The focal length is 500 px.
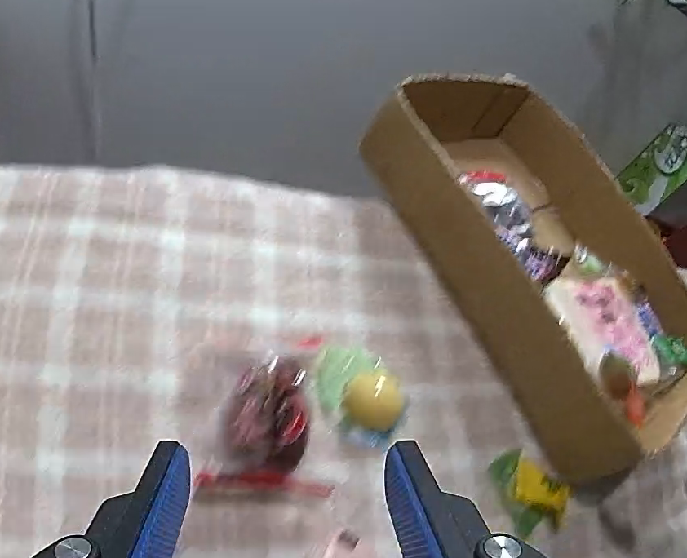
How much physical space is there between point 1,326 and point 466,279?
0.241 metres

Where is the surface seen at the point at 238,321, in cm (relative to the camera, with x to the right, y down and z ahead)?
(-5.0, 2.0, 23.4)

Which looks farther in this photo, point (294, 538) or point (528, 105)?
point (528, 105)

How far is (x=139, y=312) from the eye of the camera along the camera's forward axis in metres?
0.216

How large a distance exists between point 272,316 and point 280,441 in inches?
3.06

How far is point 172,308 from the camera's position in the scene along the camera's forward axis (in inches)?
8.79

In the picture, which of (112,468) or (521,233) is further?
(521,233)

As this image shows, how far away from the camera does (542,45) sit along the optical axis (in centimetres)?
64.2

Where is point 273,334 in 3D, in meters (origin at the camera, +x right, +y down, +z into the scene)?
(-0.033, 0.026, 0.238)

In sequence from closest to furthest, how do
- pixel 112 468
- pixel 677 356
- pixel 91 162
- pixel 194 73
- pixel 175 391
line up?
pixel 112 468 < pixel 175 391 < pixel 677 356 < pixel 194 73 < pixel 91 162

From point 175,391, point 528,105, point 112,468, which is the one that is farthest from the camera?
point 528,105

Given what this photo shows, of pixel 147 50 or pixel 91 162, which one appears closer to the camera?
pixel 147 50

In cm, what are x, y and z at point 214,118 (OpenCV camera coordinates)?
(-18.4, -23.8, 69.2)

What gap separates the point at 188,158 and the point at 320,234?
0.544 meters

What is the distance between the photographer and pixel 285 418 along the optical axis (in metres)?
0.185

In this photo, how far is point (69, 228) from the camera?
223mm

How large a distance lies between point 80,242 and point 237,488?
139 mm

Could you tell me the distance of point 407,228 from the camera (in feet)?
1.023

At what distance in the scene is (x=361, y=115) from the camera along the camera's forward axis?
729 mm

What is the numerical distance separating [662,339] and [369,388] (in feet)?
0.768

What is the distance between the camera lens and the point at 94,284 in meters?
0.214

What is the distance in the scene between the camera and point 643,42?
2.064 feet

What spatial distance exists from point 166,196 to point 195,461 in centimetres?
14.0
